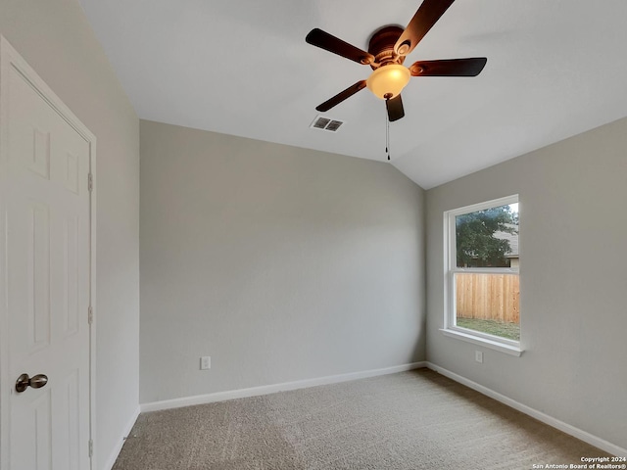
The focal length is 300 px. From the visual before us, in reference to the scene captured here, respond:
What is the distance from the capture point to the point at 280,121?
2.74 meters

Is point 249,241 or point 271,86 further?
point 249,241

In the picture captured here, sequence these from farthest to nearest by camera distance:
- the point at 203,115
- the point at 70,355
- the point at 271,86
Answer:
the point at 203,115 > the point at 271,86 > the point at 70,355

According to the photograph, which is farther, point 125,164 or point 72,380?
point 125,164

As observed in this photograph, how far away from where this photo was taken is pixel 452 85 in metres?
2.16

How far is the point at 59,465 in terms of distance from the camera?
131 centimetres

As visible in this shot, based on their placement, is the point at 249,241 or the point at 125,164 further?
the point at 249,241

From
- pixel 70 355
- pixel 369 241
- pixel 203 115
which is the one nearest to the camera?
pixel 70 355

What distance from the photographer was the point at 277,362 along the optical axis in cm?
306

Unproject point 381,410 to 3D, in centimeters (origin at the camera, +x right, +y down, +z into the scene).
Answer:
(62, 160, 268)

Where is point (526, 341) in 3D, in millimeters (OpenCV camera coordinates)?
(1905, 950, 2639)

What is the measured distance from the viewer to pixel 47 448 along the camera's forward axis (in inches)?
47.9

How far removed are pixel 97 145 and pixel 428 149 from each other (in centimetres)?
289

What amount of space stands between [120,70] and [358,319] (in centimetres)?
315

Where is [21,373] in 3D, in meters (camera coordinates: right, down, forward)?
(-1.05, 0.50, 1.06)

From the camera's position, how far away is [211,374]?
2828 millimetres

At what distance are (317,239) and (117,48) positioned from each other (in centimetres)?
229

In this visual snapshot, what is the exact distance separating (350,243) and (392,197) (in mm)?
845

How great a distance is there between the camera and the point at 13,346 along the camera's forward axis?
1028 millimetres

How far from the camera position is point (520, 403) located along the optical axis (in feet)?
8.70

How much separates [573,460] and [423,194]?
9.26ft

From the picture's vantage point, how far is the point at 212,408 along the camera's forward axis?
2688 mm

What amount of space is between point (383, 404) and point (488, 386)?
111 centimetres
